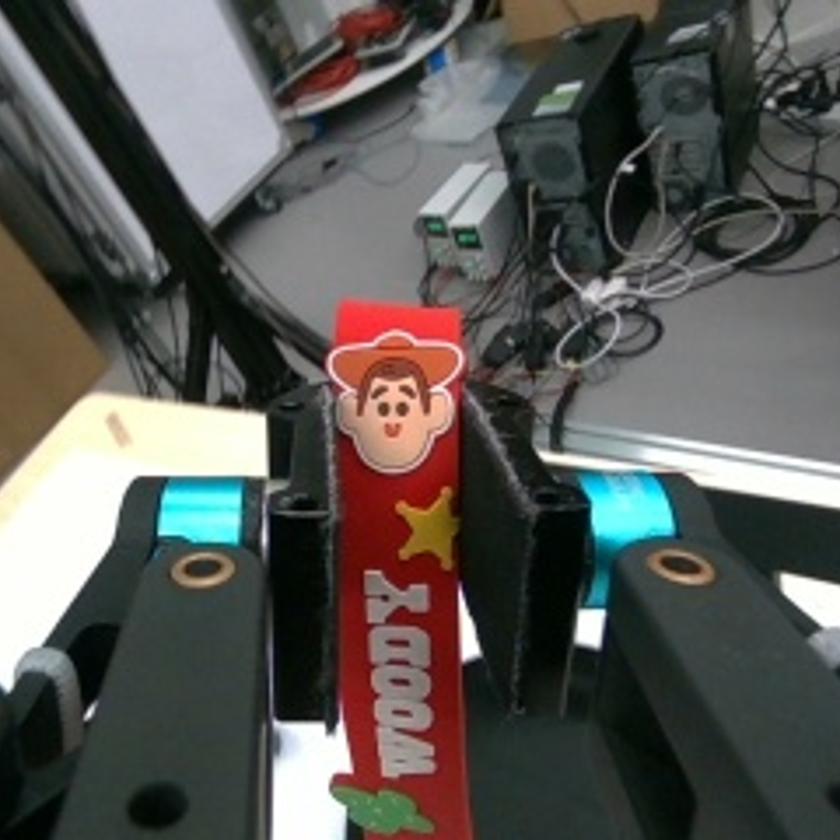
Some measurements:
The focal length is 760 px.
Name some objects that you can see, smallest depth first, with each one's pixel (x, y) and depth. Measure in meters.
1. black computer tower: [568, 131], 1.338 m
2. black computer tower: [694, 78], 1.349 m
3. white cable: [684, 278], 1.418 m
4. white power adapter: [610, 292], 1.439 m
5. white cable: [659, 243], 1.500 m
6. white board: [190, 75], 2.227 m
7. clear plastic bag: [467, 99], 2.359 m

